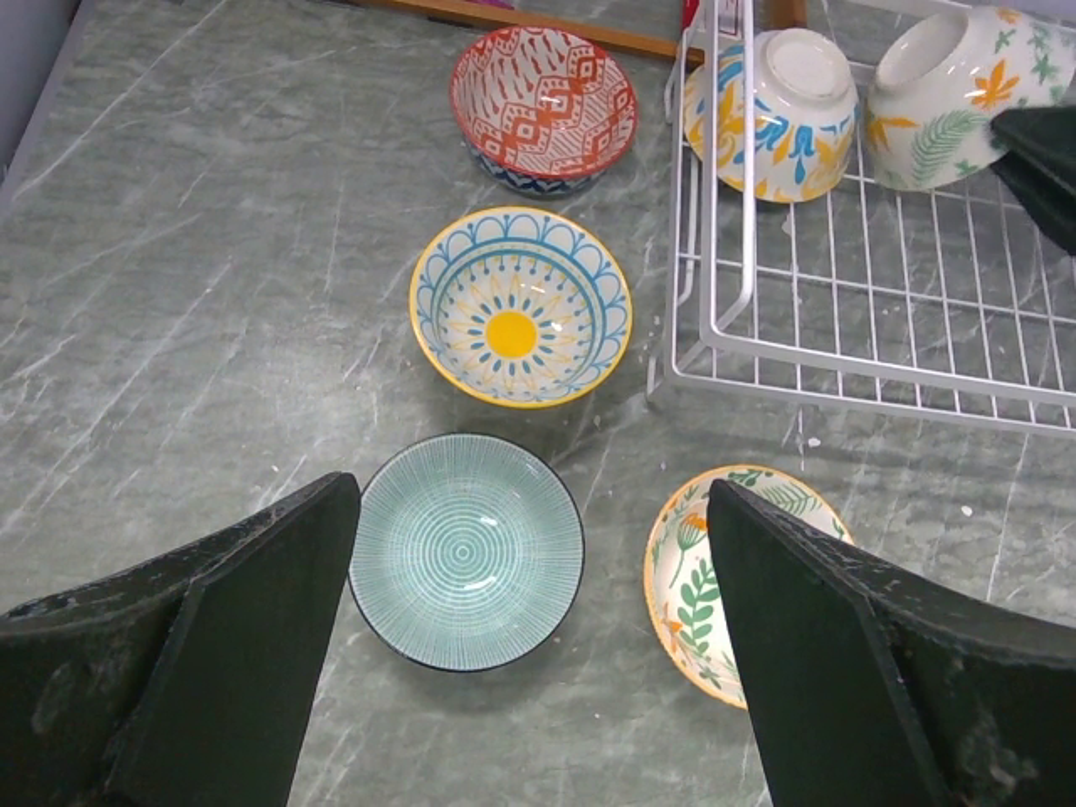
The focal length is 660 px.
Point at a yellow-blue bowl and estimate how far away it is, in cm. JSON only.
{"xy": [522, 301], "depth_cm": 41.1}
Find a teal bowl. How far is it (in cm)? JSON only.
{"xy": [468, 542], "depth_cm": 35.7}
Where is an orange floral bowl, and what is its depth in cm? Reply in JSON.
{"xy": [543, 101], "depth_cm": 45.3}
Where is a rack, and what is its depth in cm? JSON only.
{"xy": [938, 318], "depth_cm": 47.3}
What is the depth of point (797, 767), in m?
0.10
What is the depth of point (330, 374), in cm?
38.9
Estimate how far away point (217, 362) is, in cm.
38.0
